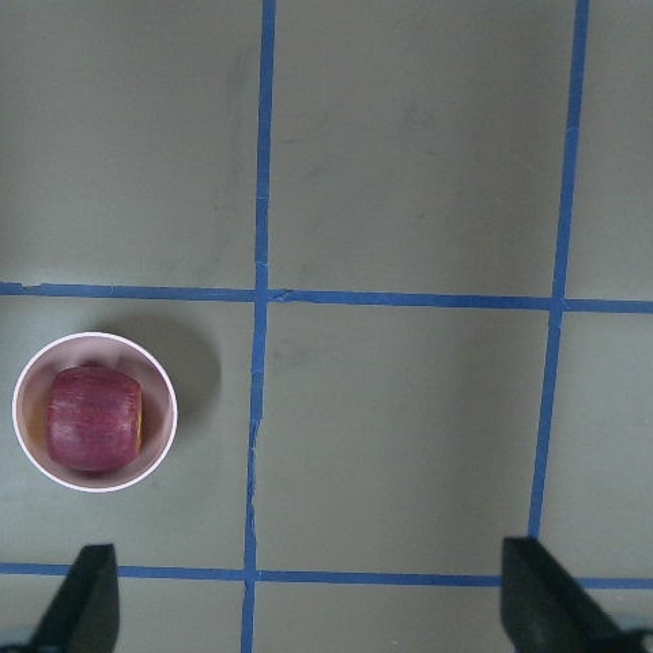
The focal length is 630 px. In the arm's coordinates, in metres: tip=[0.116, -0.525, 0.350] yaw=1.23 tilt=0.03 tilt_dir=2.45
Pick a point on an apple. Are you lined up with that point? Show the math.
Apple: at (93, 416)
Where the gripper would land: (273, 367)
Gap right in the picture: about -0.132 m
Gap up in the picture: about -0.025 m
Picture right, in the arm's axes = (cos(yaw), sin(yaw)) = (cos(1.23), sin(1.23)) = (0.334, 0.942)
Picture up, in the arm's axes = (-sin(yaw), cos(yaw)) = (-0.942, 0.334)
Move = gap right * picture right + gap up * picture up = -0.132 * (0.334, 0.942) + (-0.025) * (-0.942, 0.334) = (-0.021, -0.133) m
New position = tip + move = (0.116, -0.525) + (-0.021, -0.133) = (0.095, -0.658) m
Distance to move = sqrt((-0.021)^2 + (-0.133)^2) = 0.135 m
Lined up (within 0.02 m)? 0.135 >= 0.02, so no
